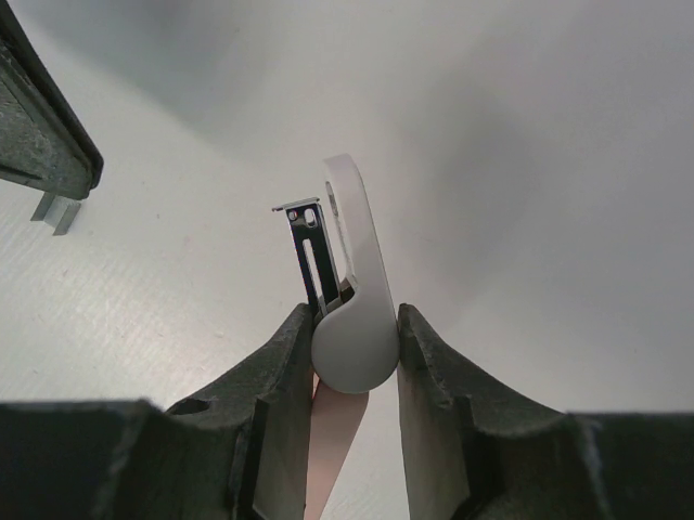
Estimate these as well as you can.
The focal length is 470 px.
The estimated depth of the spot at (195,332) from the camera is 217 mm.
Straight-line distance, the spot at (397,52) to the spot at (195,332): 153 mm.
The distance between the lens and the spot at (403,95) is 197 mm.
Relative to the camera, the spot at (159,115) sits at a depth of 209 mm.
The photo places the spot at (130,322) at a depth of 220 mm.
The spot at (397,52) sits 196 mm from the camera.
